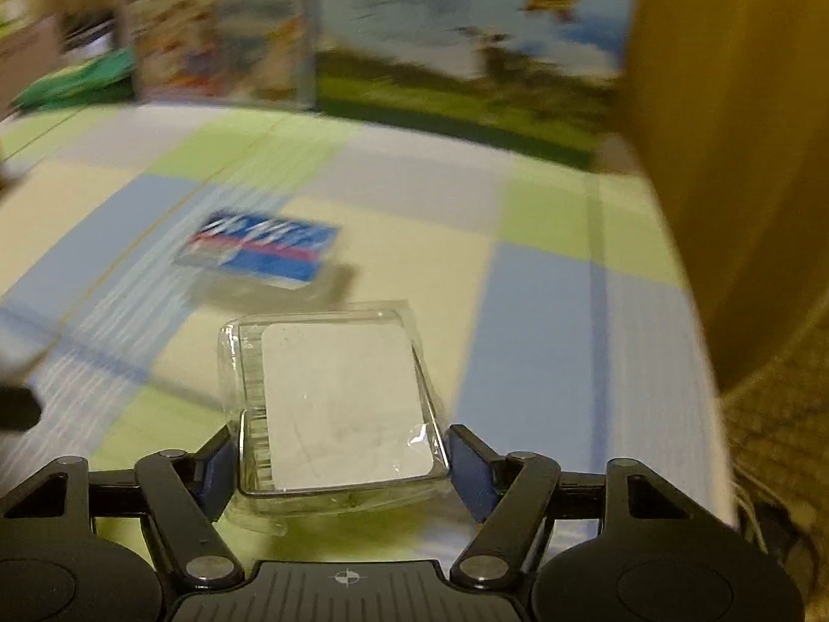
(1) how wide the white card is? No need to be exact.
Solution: ~4 centimetres.
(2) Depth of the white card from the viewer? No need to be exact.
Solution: ~13 centimetres.
